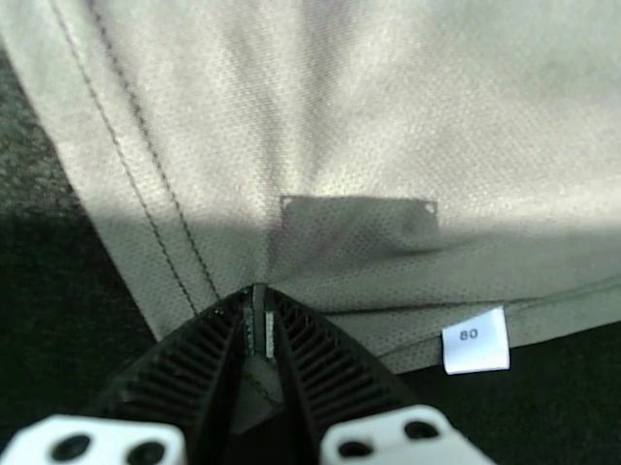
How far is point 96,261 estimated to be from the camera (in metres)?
0.124

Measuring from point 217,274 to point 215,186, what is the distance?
0.082 feet

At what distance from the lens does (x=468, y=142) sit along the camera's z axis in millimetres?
125

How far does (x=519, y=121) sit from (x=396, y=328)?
6.9 cm

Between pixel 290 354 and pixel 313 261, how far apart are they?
0.033 metres

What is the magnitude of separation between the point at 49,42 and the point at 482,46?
0.113 meters

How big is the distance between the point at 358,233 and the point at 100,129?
75 millimetres

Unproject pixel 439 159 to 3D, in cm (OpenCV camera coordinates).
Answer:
(3.9, -1.9, 12.4)

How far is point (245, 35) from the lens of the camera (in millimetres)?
116

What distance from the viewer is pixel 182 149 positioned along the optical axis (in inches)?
4.69

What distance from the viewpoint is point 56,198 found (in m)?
0.120

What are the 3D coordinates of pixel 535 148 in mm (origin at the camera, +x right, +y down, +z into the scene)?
(67, -22, 126)

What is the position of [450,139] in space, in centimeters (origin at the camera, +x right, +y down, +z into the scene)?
(4.2, -2.4, 12.4)

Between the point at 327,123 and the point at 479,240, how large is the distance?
56 mm

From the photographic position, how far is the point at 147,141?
118 millimetres

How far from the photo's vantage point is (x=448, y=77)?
12.3 cm

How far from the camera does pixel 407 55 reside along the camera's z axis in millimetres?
121

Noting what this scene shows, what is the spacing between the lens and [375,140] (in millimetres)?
123
